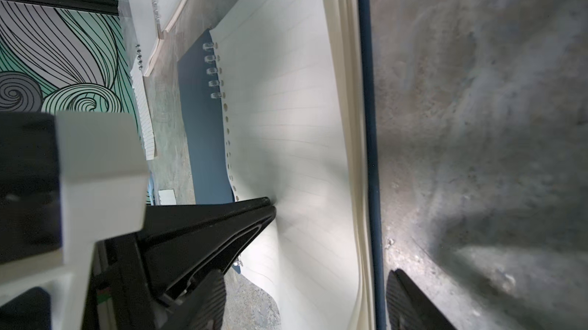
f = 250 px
### In a straight line, how far is the cream spiral notebook at [285, 36] from the fingertips? Use a full sentence.
Measured from the fingertips, the cream spiral notebook at [285, 36] is 4.8 inches away.

